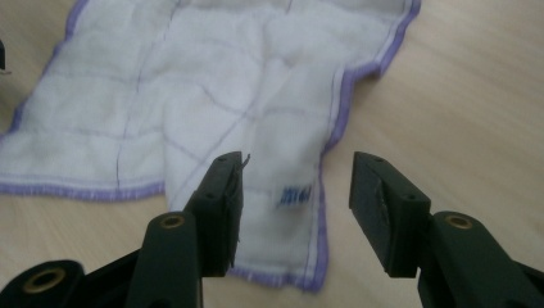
> Q: distance between the cloth located at x=212, y=82 and the small blue label located at x=295, y=195 in cm? Digits only.
10.4
> Can you tell how far the surface at x=99, y=221 is from the camera in cm? Digits only.
16.3
> From this vantage point, how far off is the surface at x=504, y=69 in cm? Digits only.
18.8
> So how far away from us is the surface at x=417, y=189 in this picture in cm? Digits only.
7.5
> Looking at this photo, would you say the cloth located at x=212, y=82 is nearer to the camera than the small blue label located at x=295, y=195?
no
> Which one is closer to the lens, the surface at x=338, y=145 or the surface at x=349, y=295, in this image?
surface at x=349, y=295
> What's the z-distance of the surface at x=71, y=256 from the camera in cm? Digits only.
15.5
